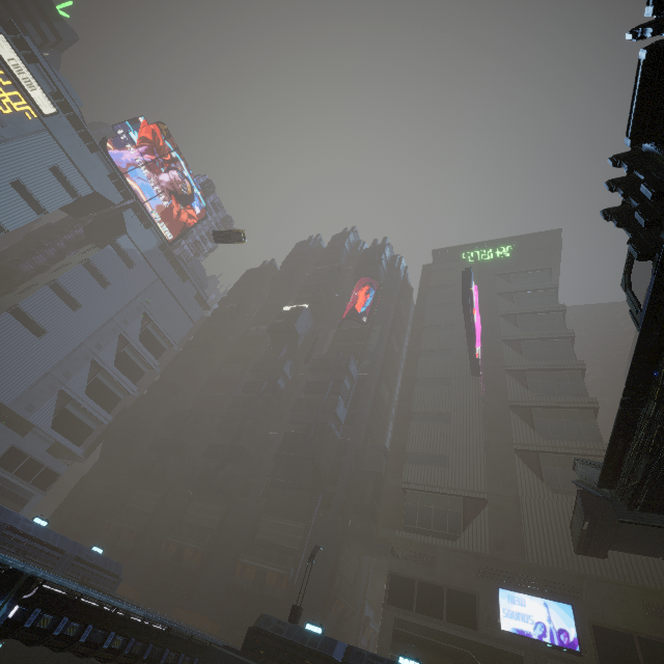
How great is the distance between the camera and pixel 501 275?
62.0 meters

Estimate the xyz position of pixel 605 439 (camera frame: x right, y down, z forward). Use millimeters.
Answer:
(61295, 24076, 74438)

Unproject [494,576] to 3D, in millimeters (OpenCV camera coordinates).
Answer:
(15566, 23424, 31828)

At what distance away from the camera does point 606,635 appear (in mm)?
24953

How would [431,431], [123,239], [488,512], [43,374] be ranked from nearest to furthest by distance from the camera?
1. [488,512]
2. [431,431]
3. [43,374]
4. [123,239]

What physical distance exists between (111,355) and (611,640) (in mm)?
67309

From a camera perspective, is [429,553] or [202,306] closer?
[429,553]

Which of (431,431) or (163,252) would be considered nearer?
(431,431)

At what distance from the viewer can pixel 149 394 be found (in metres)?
63.6

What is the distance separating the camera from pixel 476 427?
40.6m

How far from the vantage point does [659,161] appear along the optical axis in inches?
318

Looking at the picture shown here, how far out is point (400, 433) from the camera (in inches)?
1848

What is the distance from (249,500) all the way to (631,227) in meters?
46.5

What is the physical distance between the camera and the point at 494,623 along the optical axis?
27.2 metres

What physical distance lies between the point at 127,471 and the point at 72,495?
14048 millimetres

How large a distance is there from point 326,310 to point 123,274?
38.2m

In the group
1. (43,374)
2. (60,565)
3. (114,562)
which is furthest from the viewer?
(43,374)

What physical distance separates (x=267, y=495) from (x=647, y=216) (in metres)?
45.7

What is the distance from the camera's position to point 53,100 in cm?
4966

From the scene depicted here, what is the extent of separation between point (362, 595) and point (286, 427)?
2363 centimetres

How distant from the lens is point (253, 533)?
3922cm

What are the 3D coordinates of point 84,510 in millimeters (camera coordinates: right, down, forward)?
(-37079, 26818, 49750)

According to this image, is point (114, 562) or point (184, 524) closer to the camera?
point (114, 562)
